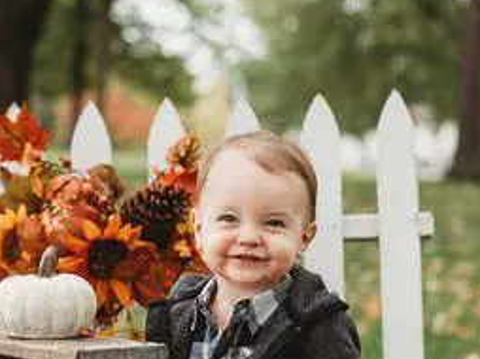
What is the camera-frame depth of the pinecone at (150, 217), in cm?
294.9
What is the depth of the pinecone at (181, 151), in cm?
299.0
